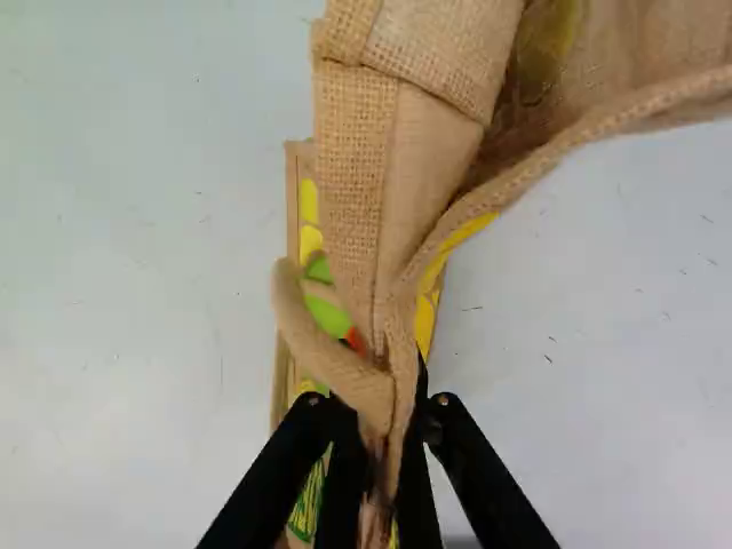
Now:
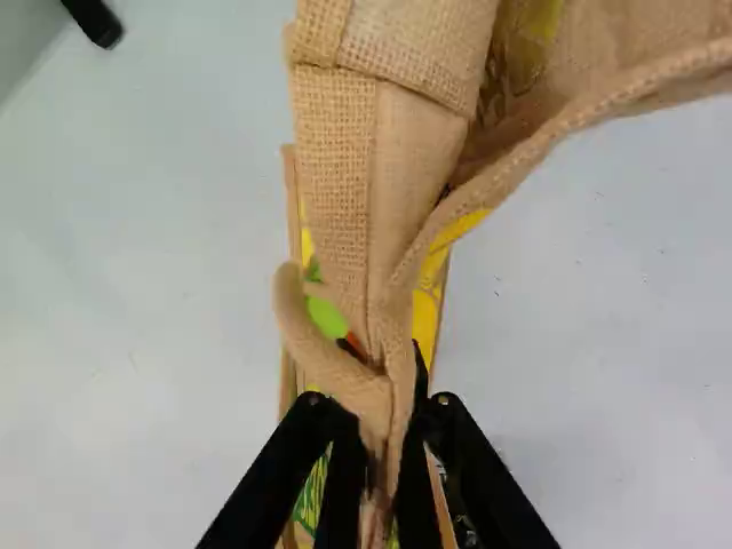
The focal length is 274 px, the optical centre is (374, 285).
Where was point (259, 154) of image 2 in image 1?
[192, 159]
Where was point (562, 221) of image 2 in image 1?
[650, 256]
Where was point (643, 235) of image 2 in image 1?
out of view
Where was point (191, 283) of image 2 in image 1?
[113, 344]
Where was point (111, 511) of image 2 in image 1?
out of view
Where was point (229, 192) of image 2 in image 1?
[152, 217]
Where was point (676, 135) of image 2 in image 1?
out of view
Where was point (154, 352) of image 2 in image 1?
[79, 431]
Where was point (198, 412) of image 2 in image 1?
[143, 502]
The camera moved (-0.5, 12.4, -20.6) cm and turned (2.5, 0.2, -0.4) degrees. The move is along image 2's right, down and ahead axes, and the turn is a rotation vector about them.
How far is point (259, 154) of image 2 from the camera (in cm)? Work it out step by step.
Same point in image 1: (192, 159)
Lens distortion: small
With the camera's turn undone = (192, 159) rotated by (-2.5, -0.2, 0.4) degrees = (195, 172)
Disparity in x = 195 - 259 = -64 px
Pixels from centre = 195 - 374 = -179 px
Depth = (focal length * move right - pixels from centre * move ahead) / disparity = (274 * (-0.5) - (-179) * (-20.6)) / (-64) = (-137 - 3687.4) / (-64) = -3824.4 / (-64) = 59.8 cm
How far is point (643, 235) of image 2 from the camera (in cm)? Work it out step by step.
Same point in image 1: out of view, so can't triangulate
Depth by eye ≈ 62.4 cm
